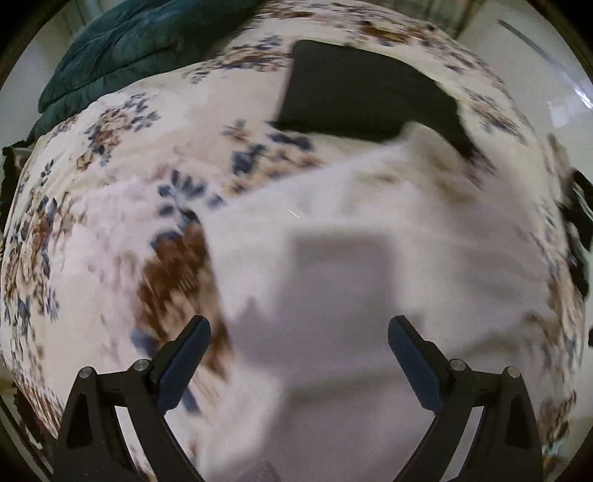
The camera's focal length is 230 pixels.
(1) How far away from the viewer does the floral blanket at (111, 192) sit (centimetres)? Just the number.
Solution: 23.8
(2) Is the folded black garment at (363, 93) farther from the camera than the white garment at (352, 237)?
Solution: Yes.
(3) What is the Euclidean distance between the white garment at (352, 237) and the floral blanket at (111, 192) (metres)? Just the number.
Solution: 0.332
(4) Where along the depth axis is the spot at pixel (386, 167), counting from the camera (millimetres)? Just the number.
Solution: 252
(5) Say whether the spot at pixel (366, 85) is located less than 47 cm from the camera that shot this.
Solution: Yes.
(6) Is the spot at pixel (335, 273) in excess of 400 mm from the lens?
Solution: No.
